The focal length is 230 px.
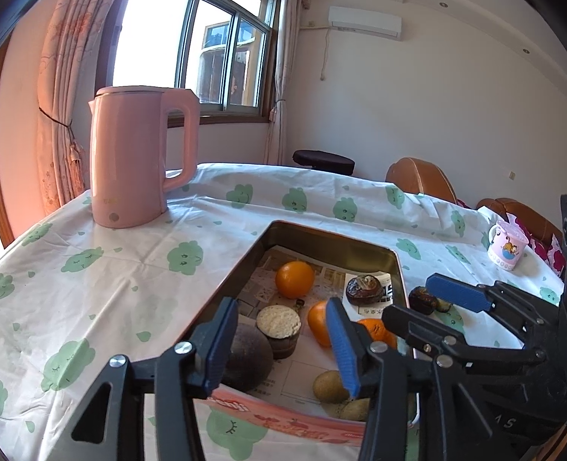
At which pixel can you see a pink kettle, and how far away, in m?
(137, 157), 0.273 m

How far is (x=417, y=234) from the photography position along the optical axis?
1.304 feet

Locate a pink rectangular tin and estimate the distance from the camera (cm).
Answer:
(325, 240), 26.2 cm

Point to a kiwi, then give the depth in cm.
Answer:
[329,386], 11.8 cm

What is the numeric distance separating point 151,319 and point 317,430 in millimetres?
160

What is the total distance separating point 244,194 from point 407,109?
239.9 centimetres

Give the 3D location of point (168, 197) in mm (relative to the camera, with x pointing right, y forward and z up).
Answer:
(-216, 392, 65)

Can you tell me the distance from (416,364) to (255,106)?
92.78 inches

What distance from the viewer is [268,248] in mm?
276

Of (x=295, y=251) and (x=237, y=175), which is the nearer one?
(x=295, y=251)

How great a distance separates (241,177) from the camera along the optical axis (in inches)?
16.06

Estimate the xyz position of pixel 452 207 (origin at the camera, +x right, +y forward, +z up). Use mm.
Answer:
(397, 435, 60)

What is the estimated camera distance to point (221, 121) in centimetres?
151.2

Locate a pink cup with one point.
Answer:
[507,245]

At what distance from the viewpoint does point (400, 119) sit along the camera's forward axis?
78.97 inches

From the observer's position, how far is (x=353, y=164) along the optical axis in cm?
201.1

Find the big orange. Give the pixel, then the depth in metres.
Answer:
(377, 331), 0.141 metres

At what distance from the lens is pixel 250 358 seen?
11.5 centimetres

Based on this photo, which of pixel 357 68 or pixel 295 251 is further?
pixel 357 68

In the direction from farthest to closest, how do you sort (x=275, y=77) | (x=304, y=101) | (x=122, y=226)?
1. (x=304, y=101)
2. (x=275, y=77)
3. (x=122, y=226)

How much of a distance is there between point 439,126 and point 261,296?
2.642 meters

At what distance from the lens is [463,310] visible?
0.218 m
